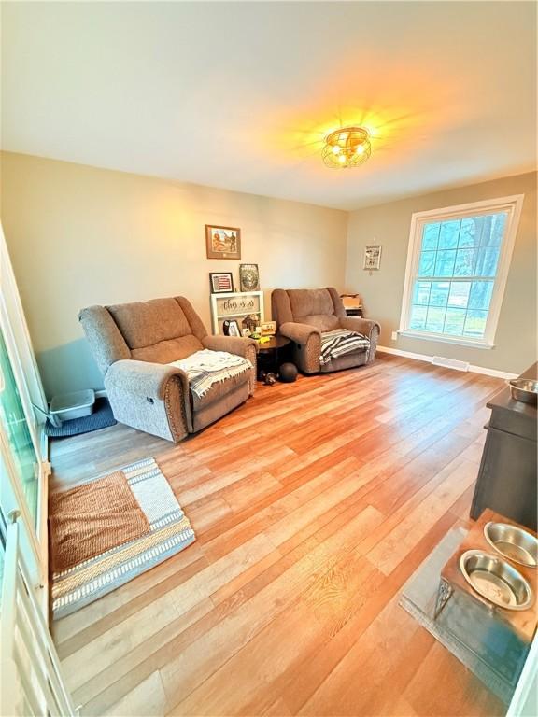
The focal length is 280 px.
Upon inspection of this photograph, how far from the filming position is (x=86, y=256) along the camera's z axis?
2596mm

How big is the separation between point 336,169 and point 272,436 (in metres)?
2.62

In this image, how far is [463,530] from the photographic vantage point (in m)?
1.41

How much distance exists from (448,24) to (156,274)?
2.76m

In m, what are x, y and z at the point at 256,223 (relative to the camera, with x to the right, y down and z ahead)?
(-0.17, -1.78, 3.64)

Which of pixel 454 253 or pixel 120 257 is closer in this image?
pixel 120 257

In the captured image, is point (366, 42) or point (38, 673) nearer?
point (38, 673)

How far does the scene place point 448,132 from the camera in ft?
6.60

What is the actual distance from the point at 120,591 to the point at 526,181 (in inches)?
187

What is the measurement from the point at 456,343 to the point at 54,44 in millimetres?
4413

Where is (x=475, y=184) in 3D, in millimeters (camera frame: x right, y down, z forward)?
(2440, -2055, 3256)

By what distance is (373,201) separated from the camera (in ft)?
13.1

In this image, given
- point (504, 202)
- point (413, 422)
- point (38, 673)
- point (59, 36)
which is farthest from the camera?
point (504, 202)

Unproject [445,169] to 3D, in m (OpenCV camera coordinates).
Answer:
(1.78, -1.90, 2.77)

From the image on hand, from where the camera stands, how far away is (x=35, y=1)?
3.42 feet

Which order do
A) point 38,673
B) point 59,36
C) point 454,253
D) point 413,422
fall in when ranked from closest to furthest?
point 38,673
point 59,36
point 413,422
point 454,253

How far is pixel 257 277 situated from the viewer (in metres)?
3.79

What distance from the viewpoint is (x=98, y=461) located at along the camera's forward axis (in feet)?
6.39

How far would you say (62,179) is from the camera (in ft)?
7.84

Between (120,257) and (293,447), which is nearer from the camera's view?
(293,447)

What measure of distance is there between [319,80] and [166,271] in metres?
2.19

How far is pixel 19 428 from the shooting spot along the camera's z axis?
1.53 meters

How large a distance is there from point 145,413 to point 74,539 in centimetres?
90
